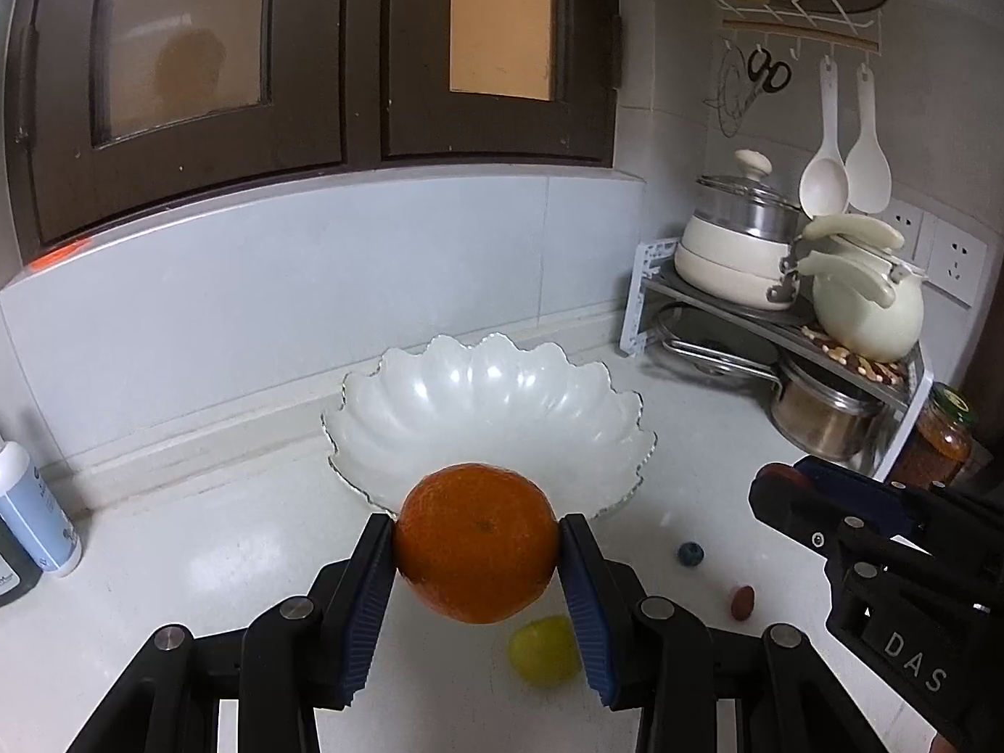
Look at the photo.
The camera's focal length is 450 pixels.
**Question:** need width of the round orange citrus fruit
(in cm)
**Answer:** 4.3

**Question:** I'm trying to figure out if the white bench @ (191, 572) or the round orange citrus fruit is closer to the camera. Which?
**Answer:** round orange citrus fruit

